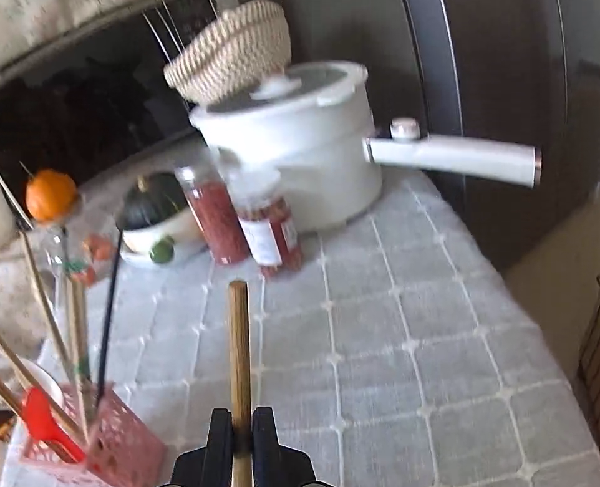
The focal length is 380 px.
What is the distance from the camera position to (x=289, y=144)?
41.2 cm

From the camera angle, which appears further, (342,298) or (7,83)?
(7,83)

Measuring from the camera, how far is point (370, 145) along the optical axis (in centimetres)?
44.4

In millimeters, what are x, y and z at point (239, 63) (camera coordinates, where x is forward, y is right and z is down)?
(405, -61, -210)

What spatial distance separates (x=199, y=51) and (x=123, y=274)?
34.1 cm

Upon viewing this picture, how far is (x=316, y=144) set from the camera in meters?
0.418

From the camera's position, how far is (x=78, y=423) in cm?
21.9

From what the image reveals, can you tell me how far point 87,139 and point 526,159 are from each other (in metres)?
0.617

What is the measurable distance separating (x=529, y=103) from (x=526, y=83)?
4.0 centimetres

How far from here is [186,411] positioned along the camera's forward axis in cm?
32.2

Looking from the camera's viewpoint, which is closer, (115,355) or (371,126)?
(115,355)

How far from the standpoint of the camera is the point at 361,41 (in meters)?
0.583

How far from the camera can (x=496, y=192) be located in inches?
24.31

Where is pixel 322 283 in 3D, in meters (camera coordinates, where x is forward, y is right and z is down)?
(0.421, 0.024, 0.043)

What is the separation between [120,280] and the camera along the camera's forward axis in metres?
0.520

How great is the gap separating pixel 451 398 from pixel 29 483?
16.86 inches

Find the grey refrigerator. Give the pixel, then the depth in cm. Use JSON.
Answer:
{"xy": [491, 70], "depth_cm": 49.3}
